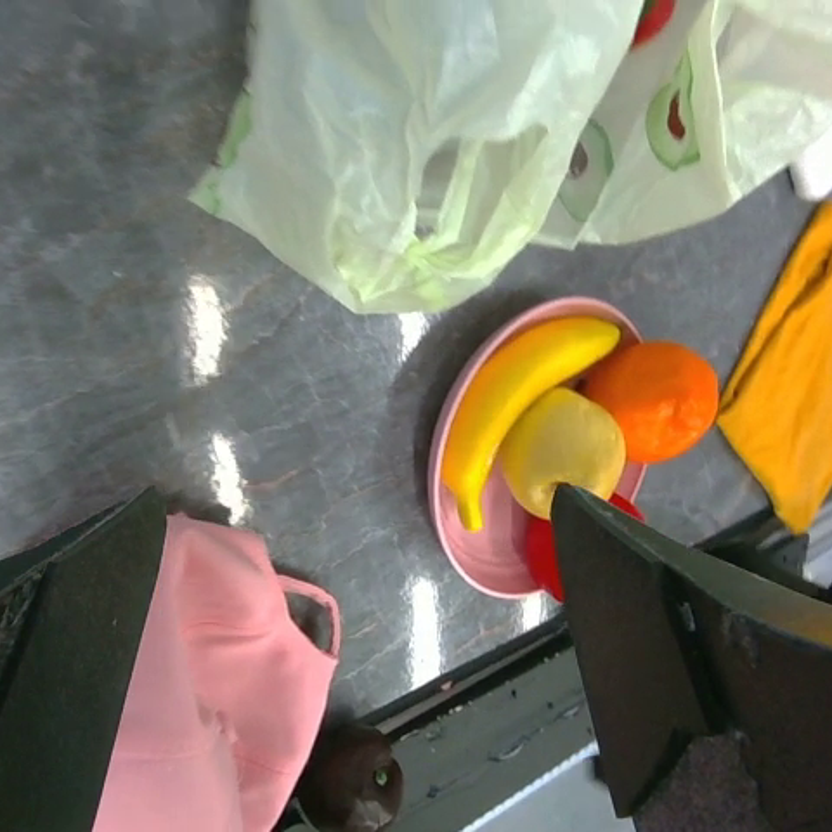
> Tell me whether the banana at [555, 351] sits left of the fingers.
no
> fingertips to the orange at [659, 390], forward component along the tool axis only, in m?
0.199 m.
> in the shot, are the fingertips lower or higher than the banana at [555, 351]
The fingertips are lower in the shot.
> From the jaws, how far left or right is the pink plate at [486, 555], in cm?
It's 8.2 cm to the right.
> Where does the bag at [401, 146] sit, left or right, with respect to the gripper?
Right for the bag at [401, 146].
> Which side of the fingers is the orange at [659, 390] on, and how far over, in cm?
That's 18.5 cm to the right.
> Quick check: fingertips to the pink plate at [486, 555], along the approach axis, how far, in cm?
The pink plate at [486, 555]: 13.3 cm.
